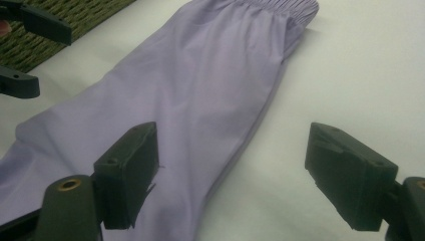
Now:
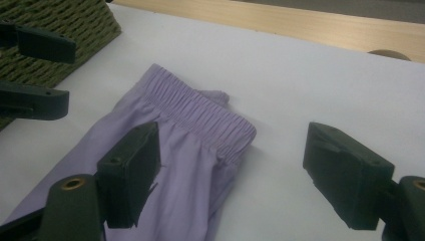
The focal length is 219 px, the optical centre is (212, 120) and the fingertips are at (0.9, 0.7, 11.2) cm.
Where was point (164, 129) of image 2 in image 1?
[240, 10]
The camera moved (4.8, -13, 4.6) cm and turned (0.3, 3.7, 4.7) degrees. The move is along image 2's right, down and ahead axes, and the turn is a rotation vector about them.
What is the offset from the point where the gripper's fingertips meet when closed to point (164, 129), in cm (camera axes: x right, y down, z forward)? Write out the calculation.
Same point in image 1: (240, 10)
Lens distortion: small
With the camera's turn undone = (240, 10) rotated by (-0.3, -3.7, -4.7) degrees = (217, 11)
Shift in y = 11 - 129 = -118 px
Pixels from centre = 11 - 120 = -109 px
Depth = (focal length * move down - pixels from centre * move ahead) / shift = (219 * (-13) - (-109) * 4.6) / (-118) = (-2847 - (-501.4)) / (-118) = -2345.6 / (-118) = 19.9 cm
Right of the camera = (x - centre x) * depth / focal length = (164 - 212) * 19.9 / 219 = -4.4 cm
Down from the camera = (y - centre y) * depth / focal length = (129 - 120) * 19.9 / 219 = 0.8 cm
From the fingertips = (right, down, depth) - fingertips = (-4.4, 0.8, 19.9) - (0.9, 0.7, 11.2) = (-5.3, 0.1, 8.7) cm
Between the fingers? no
